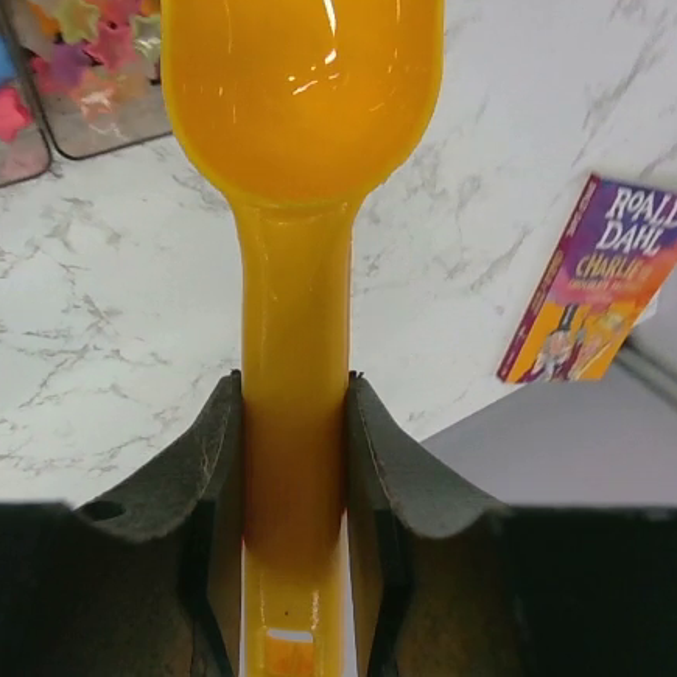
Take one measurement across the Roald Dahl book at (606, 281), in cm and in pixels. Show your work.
Physical size: about 19.3 cm
Endpoints: (557, 381), (653, 189)
Size in pixels = sqrt((653 - 557)^2 + (381 - 189)^2) = 215 px
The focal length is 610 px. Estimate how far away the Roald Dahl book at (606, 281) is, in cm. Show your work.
Depth = focal length * physical size / size in pixels = 610 * 19.3 / 215 = 54.8 cm
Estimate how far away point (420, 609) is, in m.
0.06
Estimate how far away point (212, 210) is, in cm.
35.2
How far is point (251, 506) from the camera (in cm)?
12.7
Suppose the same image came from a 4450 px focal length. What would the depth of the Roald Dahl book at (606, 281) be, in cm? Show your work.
Depth = focal length * physical size / size in pixels = 4450 * 19.3 / 215 = 399.5 cm
